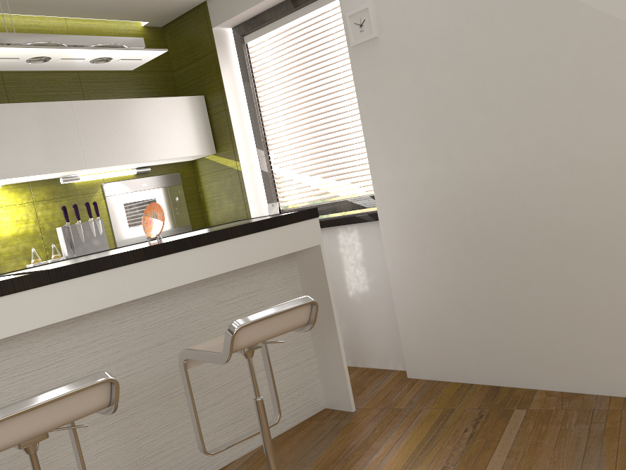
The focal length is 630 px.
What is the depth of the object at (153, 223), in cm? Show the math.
Endpoints: (155, 202), (150, 239)
Physical size: about 19.3 cm
Apparent size = sqrt((155 - 150)^2 + (239 - 202)^2) = 37 px
Distance = focal length * physical size / apparent size = 630 * 19.3 / 37 = 328.6 cm
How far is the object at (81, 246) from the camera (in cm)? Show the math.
Endpoints: (59, 243), (106, 234)
Physical size: about 31.9 cm
Apparent size = sqrt((106 - 59)^2 + (243 - 234)^2) = 48 px
Distance = focal length * physical size / apparent size = 630 * 31.9 / 48 = 418.7 cm
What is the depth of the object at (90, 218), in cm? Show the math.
Endpoints: (86, 202), (94, 237)
Physical size: about 24.4 cm
Apparent size = sqrt((94 - 86)^2 + (237 - 202)^2) = 36 px
Distance = focal length * physical size / apparent size = 630 * 24.4 / 36 = 427.0 cm
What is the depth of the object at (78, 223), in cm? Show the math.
Endpoints: (74, 204), (83, 242)
Physical size: about 25.9 cm
Apparent size = sqrt((83 - 74)^2 + (242 - 204)^2) = 39 px
Distance = focal length * physical size / apparent size = 630 * 25.9 / 39 = 418.4 cm
